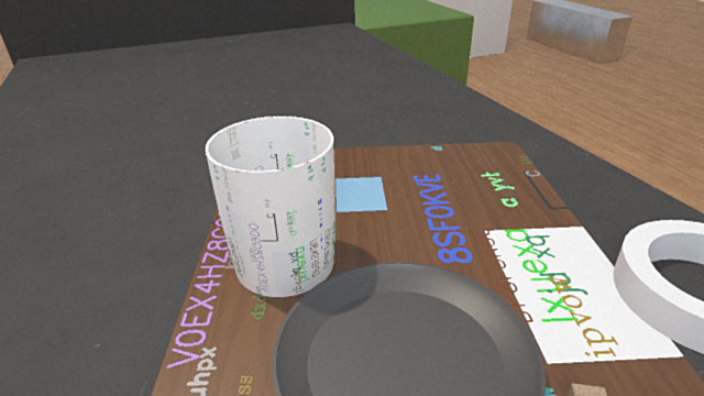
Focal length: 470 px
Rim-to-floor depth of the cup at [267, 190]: 9.2 centimetres
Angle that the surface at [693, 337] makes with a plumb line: 0°
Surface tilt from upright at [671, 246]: 0°
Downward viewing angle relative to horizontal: 33°
